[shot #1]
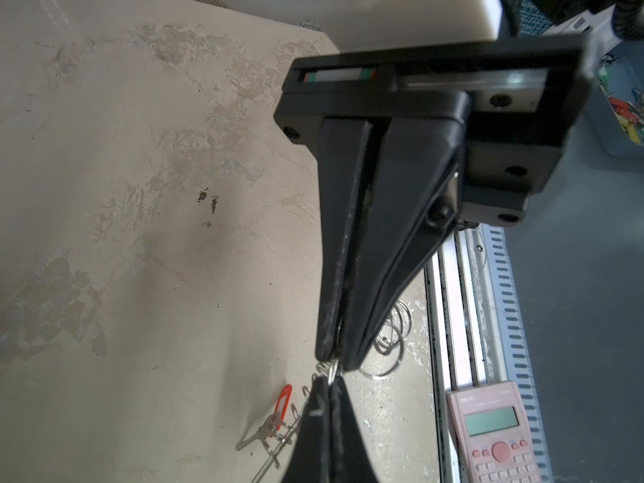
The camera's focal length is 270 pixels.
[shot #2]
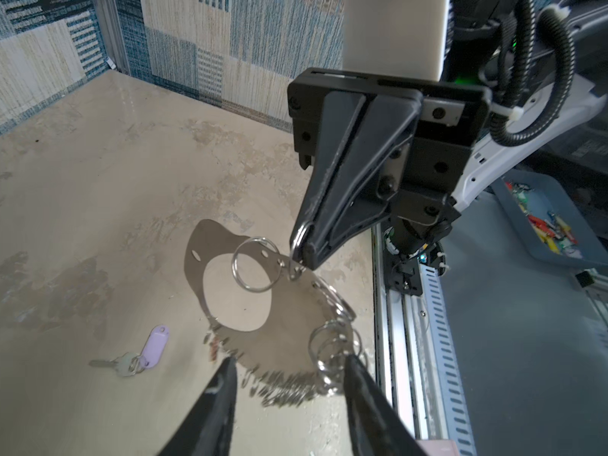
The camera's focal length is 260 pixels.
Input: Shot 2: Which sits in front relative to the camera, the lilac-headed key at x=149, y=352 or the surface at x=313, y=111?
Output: The surface at x=313, y=111.
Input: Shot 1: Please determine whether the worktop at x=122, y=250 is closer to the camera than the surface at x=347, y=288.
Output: No.
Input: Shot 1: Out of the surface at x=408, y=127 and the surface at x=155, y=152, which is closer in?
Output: The surface at x=408, y=127.
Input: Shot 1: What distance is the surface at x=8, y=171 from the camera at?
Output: 32.7 centimetres.
